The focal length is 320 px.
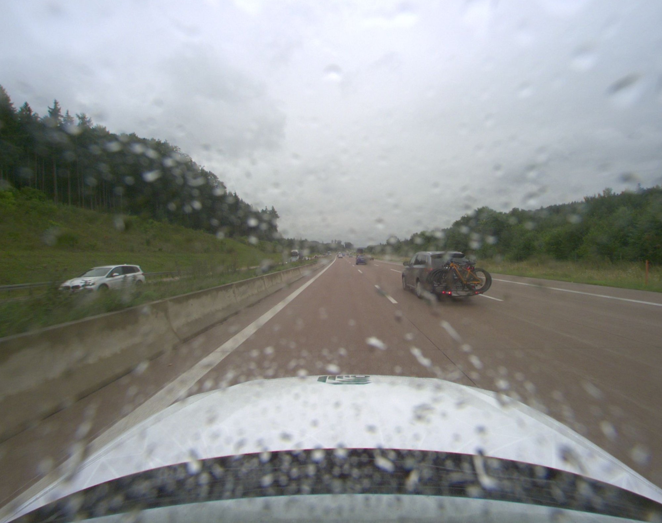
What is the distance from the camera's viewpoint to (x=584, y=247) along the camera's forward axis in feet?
110

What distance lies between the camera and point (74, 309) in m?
4.22

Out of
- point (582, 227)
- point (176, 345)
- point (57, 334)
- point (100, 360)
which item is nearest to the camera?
point (57, 334)

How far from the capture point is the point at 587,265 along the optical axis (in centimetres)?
2976

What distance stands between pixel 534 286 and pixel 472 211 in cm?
6629

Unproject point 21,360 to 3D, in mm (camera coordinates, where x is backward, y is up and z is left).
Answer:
(-3198, -936, 2977)

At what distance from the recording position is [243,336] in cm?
626

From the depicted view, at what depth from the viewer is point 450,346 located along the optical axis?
529cm

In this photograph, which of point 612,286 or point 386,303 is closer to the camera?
point 386,303

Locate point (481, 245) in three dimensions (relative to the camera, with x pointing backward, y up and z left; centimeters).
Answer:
(-6058, 296, -2898)

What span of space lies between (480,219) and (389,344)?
75.7 meters

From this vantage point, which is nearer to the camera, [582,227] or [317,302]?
[317,302]

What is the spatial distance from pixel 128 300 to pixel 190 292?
185 centimetres

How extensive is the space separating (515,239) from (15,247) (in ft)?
208

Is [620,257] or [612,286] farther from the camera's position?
[620,257]

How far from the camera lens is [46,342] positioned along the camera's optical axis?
3478mm

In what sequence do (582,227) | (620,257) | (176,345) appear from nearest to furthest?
(176,345) → (620,257) → (582,227)

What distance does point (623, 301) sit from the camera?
960cm

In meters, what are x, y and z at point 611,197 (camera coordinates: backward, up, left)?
(-64.75, 13.18, -58.50)

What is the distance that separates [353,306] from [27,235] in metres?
43.9

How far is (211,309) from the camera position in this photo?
760 cm

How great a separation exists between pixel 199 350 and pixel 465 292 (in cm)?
619

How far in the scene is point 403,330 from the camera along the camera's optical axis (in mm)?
6441
